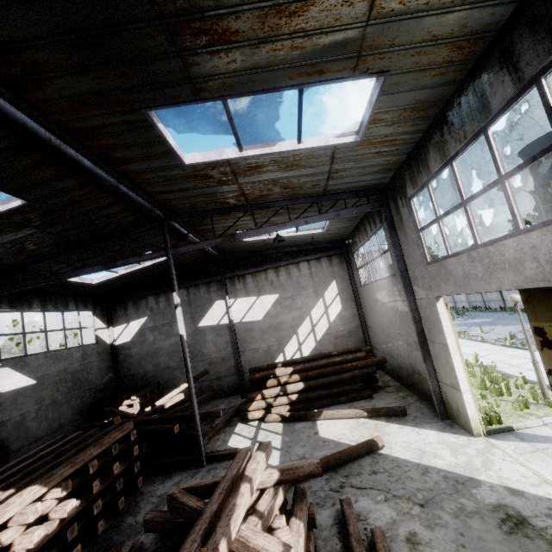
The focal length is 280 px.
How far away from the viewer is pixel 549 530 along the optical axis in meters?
4.54

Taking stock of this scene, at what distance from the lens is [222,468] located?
8.66 m

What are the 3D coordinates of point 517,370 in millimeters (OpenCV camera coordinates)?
(10231, 3994, 11672)

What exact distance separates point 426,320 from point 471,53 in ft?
22.2

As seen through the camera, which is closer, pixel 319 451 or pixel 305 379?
pixel 319 451

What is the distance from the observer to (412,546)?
476 centimetres

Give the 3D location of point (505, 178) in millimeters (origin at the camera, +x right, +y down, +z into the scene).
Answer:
(3985, -1682, 4785)

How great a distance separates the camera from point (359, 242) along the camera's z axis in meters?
14.3

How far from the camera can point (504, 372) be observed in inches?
452

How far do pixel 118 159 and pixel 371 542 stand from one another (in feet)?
31.0

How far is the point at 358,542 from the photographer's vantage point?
479cm

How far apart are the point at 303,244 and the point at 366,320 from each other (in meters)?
5.96

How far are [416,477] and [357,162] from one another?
810 centimetres

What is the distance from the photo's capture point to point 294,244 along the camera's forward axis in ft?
55.9

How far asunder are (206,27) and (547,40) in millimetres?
4517

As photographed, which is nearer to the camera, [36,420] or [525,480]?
[525,480]

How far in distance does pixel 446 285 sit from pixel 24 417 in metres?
16.6

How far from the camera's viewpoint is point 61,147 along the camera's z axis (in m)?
5.70

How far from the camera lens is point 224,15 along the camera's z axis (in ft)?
11.9

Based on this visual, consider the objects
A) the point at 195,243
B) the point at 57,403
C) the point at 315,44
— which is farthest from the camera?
the point at 57,403

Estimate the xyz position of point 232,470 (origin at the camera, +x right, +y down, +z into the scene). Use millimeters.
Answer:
(-764, 3411, 4840)

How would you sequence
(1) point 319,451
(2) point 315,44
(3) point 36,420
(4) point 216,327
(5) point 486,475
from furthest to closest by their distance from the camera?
1. (4) point 216,327
2. (3) point 36,420
3. (1) point 319,451
4. (5) point 486,475
5. (2) point 315,44

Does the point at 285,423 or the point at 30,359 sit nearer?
the point at 285,423
